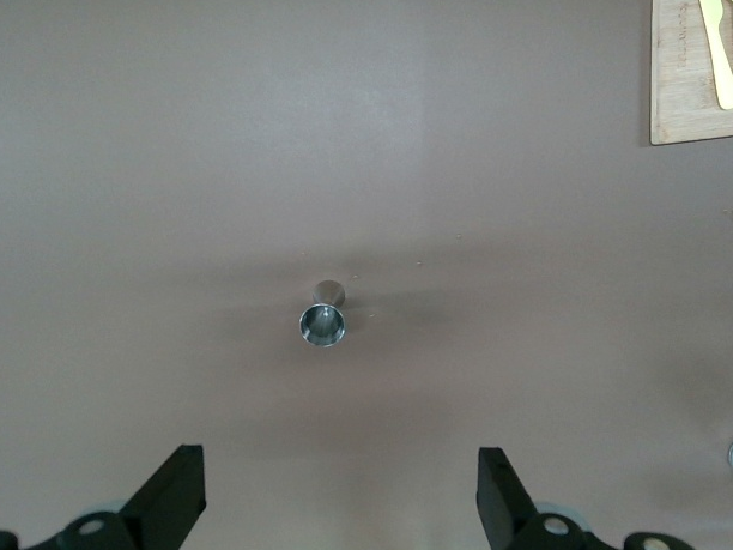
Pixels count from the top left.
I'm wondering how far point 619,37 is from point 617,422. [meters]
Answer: 0.509 m.
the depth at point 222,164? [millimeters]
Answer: 557 mm.
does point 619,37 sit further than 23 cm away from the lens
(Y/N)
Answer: Y.
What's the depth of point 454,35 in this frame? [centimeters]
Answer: 53.1 cm.
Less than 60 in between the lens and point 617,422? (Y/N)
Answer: Y.
